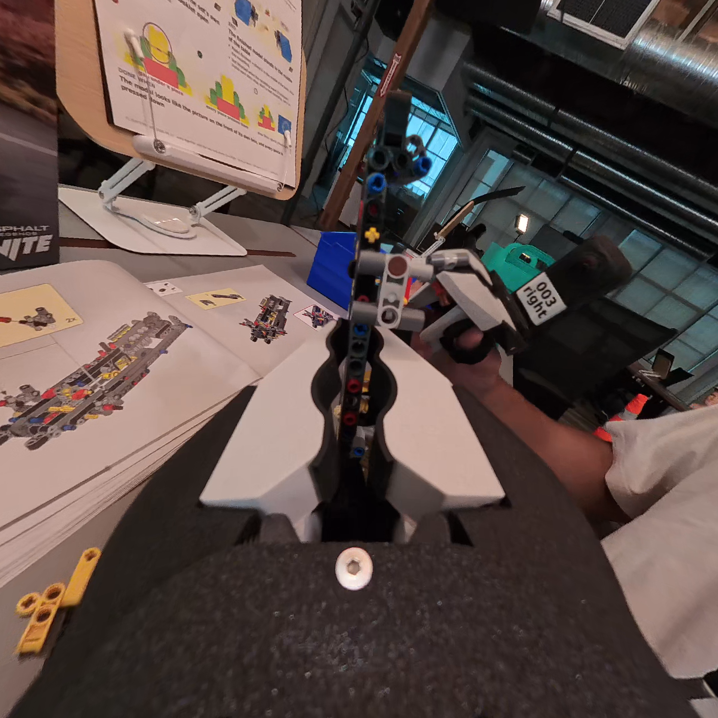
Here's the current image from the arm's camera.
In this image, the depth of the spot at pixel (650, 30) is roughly 2307 mm.
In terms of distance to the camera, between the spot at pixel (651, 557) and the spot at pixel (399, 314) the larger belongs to the spot at pixel (651, 557).
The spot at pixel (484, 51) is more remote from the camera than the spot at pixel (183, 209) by 3684 mm.
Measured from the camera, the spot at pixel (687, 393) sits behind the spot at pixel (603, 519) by 4502 mm.
